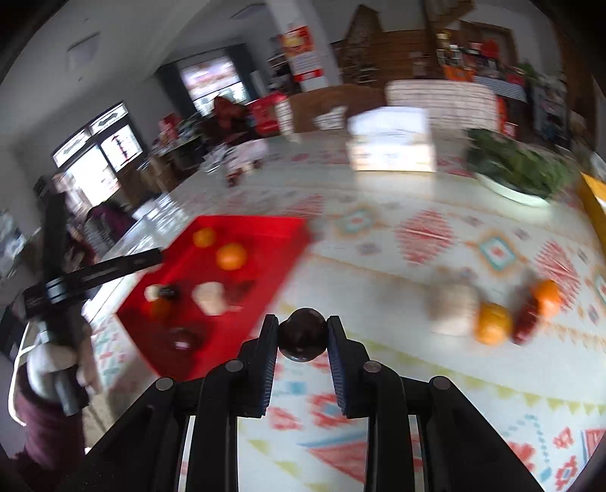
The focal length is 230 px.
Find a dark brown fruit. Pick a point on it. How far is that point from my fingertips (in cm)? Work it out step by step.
Where the fingertips would meet: pixel (301, 325), depth ≈ 12.9 cm
Dark brown fruit: pixel (302, 334), depth ≈ 11.1 cm
Forward = object depth − fingertip depth = 11.1 − 12.9 = -1.8 cm
Right of the fingertips ≈ 0.0 cm
Down from the fingertips ≈ 0.0 cm
Straight-line distance = √(forward² + right² + down²) = √((-1.8)² + 0.0² + 0.0²) = 1.8 cm
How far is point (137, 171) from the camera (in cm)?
384.7
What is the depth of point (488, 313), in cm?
12.7
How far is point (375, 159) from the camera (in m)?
0.35
